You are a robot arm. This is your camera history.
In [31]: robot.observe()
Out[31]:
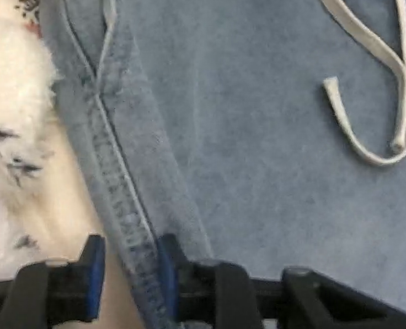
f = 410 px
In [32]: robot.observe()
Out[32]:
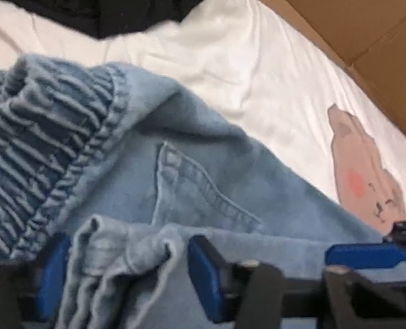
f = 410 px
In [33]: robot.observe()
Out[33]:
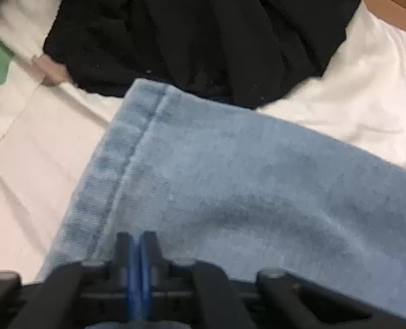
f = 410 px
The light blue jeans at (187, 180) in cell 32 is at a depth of 21.8 cm.
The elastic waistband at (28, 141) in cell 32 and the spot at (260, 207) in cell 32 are 19.6 cm apart.
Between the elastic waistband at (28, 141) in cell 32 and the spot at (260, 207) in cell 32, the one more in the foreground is the elastic waistband at (28, 141) in cell 32.
